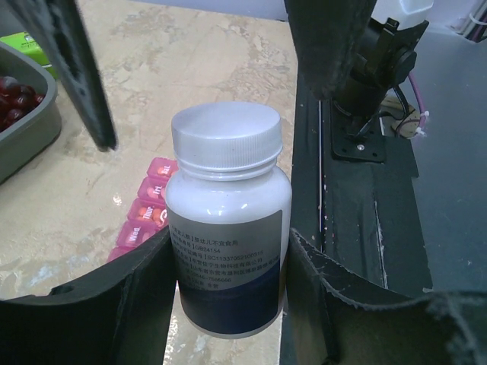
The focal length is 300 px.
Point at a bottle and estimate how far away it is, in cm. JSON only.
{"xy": [229, 229], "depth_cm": 9.9}
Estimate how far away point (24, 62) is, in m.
0.366
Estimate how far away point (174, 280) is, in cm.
13.1
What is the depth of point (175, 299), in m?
0.286
